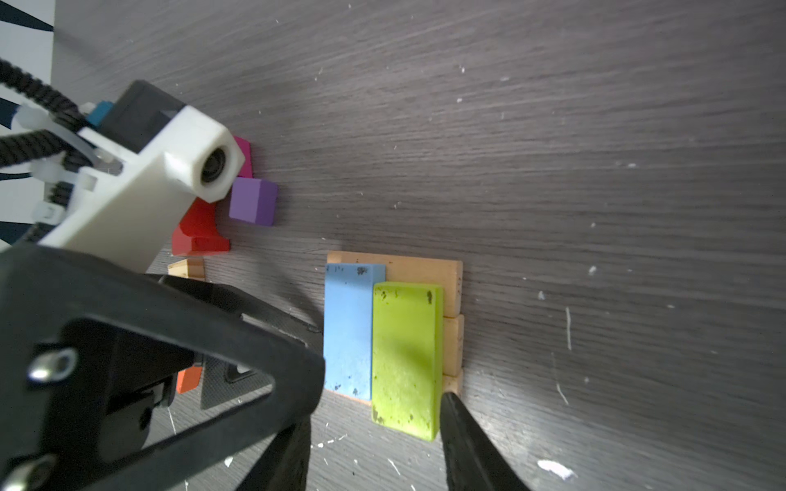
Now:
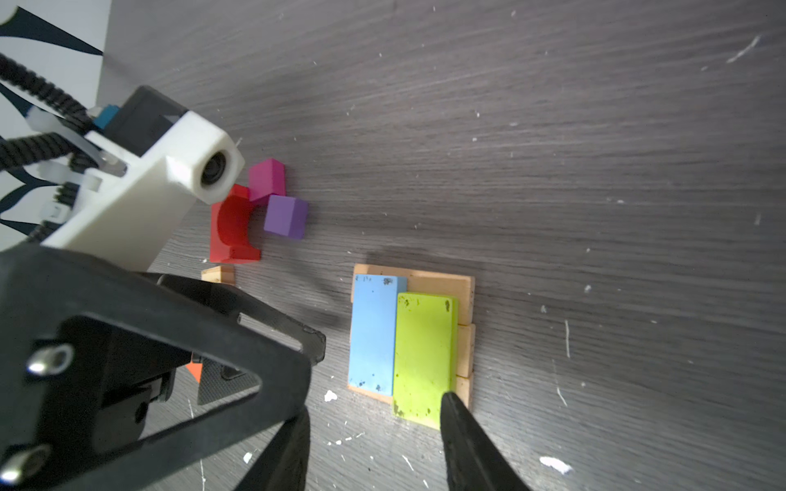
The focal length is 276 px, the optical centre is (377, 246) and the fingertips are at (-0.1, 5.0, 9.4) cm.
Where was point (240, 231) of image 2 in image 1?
[207, 219]
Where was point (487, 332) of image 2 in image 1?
[477, 323]
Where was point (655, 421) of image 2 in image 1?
[671, 421]
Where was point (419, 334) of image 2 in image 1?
[398, 330]
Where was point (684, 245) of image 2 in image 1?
[709, 214]
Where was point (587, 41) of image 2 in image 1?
out of view
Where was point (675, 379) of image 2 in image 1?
[696, 372]
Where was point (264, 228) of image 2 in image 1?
[229, 216]
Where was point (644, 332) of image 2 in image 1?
[659, 319]
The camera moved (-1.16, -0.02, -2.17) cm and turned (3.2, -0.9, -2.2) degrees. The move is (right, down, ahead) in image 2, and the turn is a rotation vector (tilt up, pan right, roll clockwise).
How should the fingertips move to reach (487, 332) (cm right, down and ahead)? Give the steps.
Match in image 1: (477, 323)
Lens distortion: small, but non-square pixels can throw off triangulation
Estimated depth ≈ 15.4 cm
Right of the camera ≈ 6.2 cm
Down from the camera ≈ 4.5 cm
Offset = (right, down, depth) − fingertips = (6.2, 4.5, 15.4) − (-0.1, 5.0, 9.4) = (6.3, -0.5, 6.0) cm
Between the fingers? no
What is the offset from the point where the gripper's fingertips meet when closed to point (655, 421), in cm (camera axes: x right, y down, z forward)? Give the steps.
Match in image 1: (671, 421)
Lens distortion: small
With the camera's turn undone = (671, 421) rotated by (-3.2, 0.9, 2.2) degrees = (685, 459)
Parallax in y = 459 − 421 = 38 px
Pixels from centre = 459 − 246 = 213 px
Depth = (focal length × move down − pixels from centre × move ahead) / parallax = (276 × (-0.02) − 213 × (-2.17)) / 38 = (-5.52 − (-462.21)) / 38 = 456.69 / 38 = 12.0 cm
Right of the camera ≈ 12.2 cm
Down from the camera ≈ 7.1 cm
Offset = (right, down, depth) − fingertips = (12.2, 7.1, 12.0) − (-0.1, 5.0, 9.4) = (12.3, 2.1, 2.6) cm
Between the fingers? no
